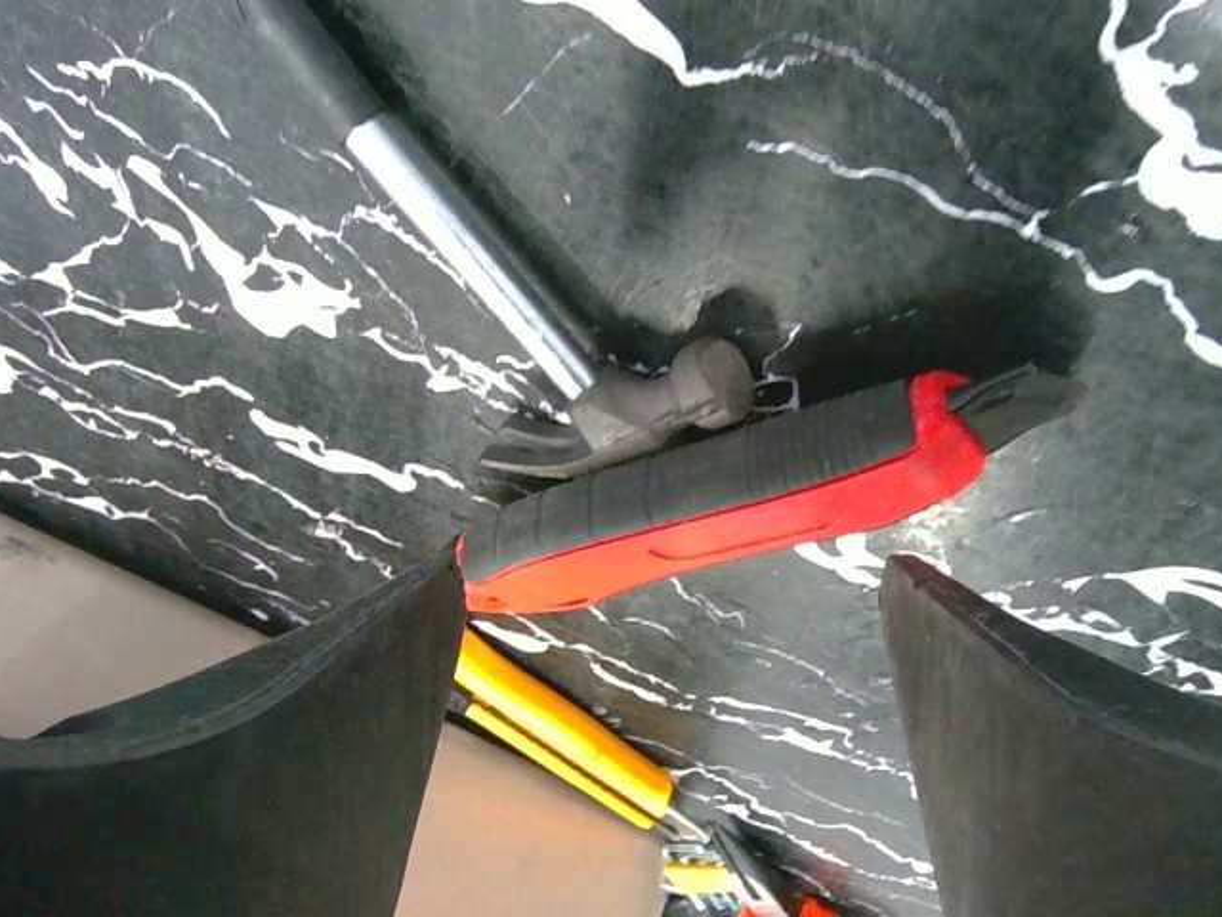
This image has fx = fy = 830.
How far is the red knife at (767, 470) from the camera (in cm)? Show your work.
Actual size: about 2.6 cm
Opposite edges: (753, 423), (789, 546)
Size in the image = sqrt((789 - 753)^2 + (546 - 423)^2) = 128 px
Depth = focal length * actual size / size in the image = 830 * 2.6 / 128 = 16.9 cm
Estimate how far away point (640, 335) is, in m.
0.176
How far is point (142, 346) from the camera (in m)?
0.233
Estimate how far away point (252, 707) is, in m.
0.080
